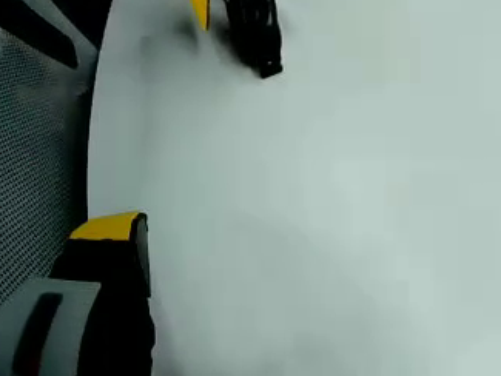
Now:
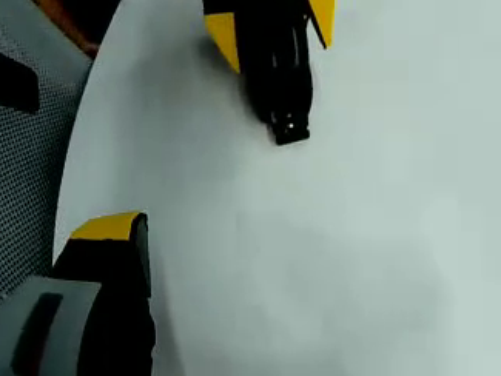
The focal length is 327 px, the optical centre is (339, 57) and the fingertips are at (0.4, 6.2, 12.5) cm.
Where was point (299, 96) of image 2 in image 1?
[274, 45]
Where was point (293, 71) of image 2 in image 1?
[268, 27]
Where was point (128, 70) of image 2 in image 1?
[132, 46]
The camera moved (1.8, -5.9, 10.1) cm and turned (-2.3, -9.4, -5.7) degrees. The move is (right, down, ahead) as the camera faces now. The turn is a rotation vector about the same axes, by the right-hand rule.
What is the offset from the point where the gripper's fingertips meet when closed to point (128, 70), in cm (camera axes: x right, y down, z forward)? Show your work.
Match in image 1: (132, 46)
Lens distortion: significant, but it mostly cancels in the depth
Corrected for the turn = (132, 46) rotated by (2.3, 9.4, 5.7) degrees = (203, 18)
Disparity in x = 203 - 128 = 75 px
Pixels from centre = 203 - 339 = -136 px
Depth = (focal length · move right - pixels from centre · move ahead) / disparity = (327 · 1.8 - (-136) · 10.1) / 75 = (588.6 - (-1373.6)) / 75 = 1962.2 / 75 = 26.2 cm
Right of the camera ≈ -19.8 cm
Down from the camera ≈ 1.1 cm
From the fingertips = (right, down, depth) - fingertips = (-19.8, 1.1, 26.2) - (0.4, 6.2, 12.5) = (-20.2, -5.1, 13.7) cm
If I closed now, would that point be between the fingertips? no
